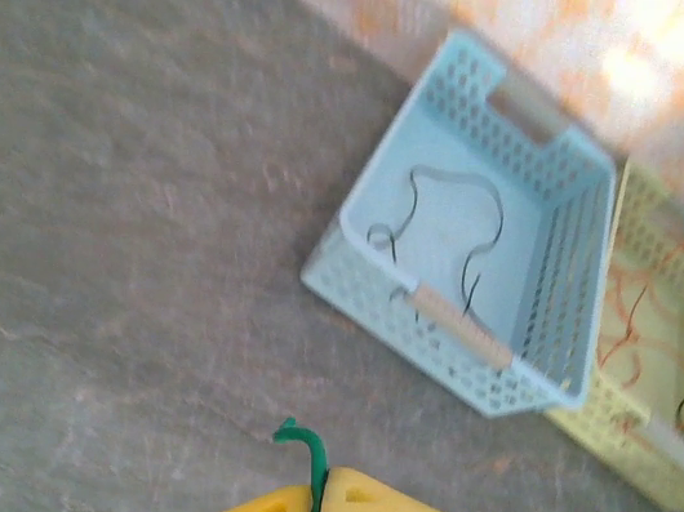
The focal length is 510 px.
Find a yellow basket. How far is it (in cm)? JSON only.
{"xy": [653, 419], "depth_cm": 36.7}
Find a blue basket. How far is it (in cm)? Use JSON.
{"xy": [463, 245], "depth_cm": 47.1}
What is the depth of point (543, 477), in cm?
41.1
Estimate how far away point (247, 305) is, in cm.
35.1
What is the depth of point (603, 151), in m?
0.528
